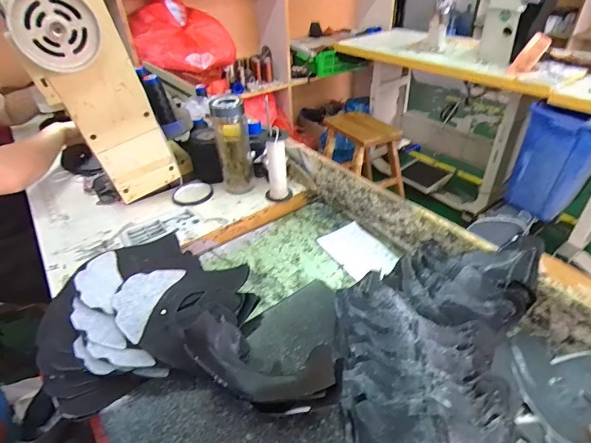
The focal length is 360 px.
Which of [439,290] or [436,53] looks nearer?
[439,290]

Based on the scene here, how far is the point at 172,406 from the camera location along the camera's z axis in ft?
1.384

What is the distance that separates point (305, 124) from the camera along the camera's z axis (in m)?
2.528

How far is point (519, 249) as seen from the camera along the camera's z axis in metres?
0.486

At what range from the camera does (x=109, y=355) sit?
43.5 centimetres

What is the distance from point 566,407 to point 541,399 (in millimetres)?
25

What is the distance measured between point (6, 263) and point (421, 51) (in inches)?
73.26

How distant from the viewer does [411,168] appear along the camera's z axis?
86.51 inches

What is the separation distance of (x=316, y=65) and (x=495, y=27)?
3.063 feet

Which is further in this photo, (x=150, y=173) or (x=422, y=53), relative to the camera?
(x=422, y=53)

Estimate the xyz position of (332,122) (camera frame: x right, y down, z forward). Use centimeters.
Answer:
(18.8, -49.5, 178.4)

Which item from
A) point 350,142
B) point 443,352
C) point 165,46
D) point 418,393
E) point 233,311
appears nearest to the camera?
point 418,393

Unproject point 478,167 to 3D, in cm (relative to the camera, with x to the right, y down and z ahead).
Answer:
(124.4, -37.0, 242.0)

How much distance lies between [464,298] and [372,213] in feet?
0.817

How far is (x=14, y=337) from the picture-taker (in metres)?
1.521

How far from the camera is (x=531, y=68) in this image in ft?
4.508

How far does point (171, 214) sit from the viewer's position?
0.755m

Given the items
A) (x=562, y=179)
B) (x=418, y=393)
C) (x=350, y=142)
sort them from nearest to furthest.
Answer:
(x=418, y=393) → (x=562, y=179) → (x=350, y=142)

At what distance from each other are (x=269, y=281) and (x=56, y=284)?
0.353 meters

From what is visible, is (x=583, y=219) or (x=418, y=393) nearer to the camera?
(x=418, y=393)

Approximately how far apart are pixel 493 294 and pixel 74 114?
2.415ft

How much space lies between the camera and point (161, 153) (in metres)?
0.769

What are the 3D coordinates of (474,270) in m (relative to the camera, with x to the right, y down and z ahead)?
(0.253, 0.069, 0.501)
